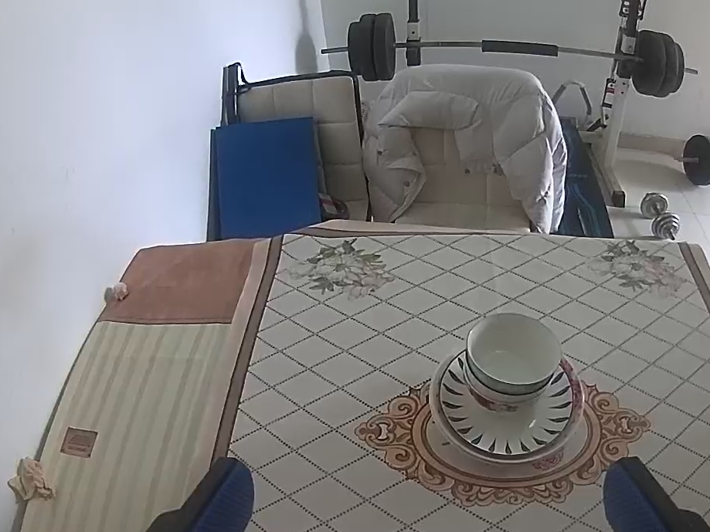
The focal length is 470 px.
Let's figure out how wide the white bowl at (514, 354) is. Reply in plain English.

Just about 11.5 cm.

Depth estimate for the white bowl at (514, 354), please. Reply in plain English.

I'd estimate 57.4 cm.

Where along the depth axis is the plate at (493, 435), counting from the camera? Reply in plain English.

Somewhere near 60.2 cm.

